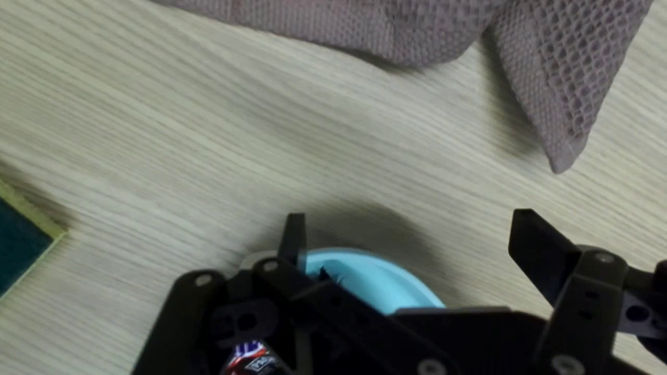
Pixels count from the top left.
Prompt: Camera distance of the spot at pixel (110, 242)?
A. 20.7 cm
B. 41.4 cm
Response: A

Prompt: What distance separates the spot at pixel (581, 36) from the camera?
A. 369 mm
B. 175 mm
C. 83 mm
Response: B

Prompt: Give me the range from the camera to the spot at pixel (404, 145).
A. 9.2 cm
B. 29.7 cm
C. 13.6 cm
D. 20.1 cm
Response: D

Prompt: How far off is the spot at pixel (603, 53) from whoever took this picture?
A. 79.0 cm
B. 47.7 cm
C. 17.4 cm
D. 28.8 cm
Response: C

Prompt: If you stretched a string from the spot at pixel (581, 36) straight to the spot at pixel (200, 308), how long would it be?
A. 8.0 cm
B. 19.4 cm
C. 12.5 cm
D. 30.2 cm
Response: B

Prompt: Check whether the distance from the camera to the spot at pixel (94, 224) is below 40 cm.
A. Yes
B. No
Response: A

